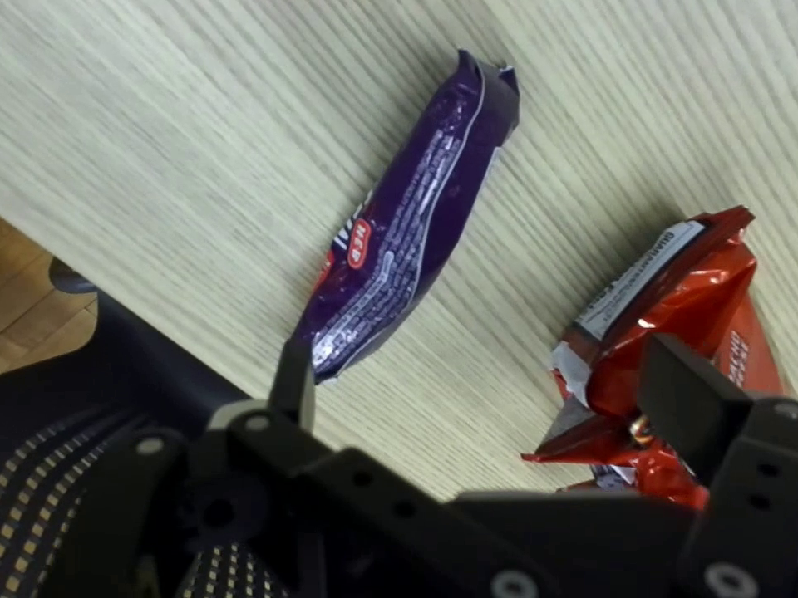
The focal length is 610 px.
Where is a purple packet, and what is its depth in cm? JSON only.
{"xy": [407, 224], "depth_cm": 19.7}
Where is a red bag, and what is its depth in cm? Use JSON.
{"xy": [690, 307], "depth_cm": 21.0}
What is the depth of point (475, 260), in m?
0.24
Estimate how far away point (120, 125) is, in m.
0.21
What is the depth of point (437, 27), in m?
0.20
